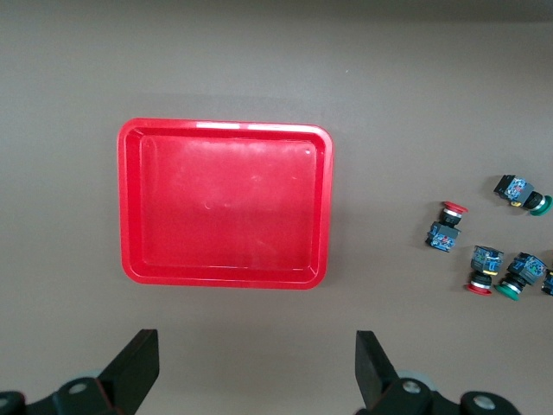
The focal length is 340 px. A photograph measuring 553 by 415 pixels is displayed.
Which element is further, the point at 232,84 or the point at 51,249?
the point at 51,249

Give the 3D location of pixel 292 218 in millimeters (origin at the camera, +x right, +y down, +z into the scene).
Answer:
(22, 12, 559)

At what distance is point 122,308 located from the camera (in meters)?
0.581

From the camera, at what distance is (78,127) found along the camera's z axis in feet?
1.751

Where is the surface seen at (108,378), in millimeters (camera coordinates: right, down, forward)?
(-59, 57, 114)

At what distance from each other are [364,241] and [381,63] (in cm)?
28.8

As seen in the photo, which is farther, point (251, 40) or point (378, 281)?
point (378, 281)

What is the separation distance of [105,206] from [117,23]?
286 mm

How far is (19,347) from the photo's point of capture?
0.590 metres

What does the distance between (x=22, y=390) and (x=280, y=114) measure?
671 mm

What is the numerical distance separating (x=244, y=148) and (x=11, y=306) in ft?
1.608

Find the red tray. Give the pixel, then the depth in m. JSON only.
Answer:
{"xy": [225, 202], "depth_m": 0.554}

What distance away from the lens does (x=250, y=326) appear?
1.934 feet

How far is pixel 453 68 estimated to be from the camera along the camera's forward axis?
1.731ft

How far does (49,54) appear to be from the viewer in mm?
517

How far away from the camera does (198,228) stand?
560mm

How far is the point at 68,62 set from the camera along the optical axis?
0.519 m

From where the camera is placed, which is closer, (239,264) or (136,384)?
(136,384)
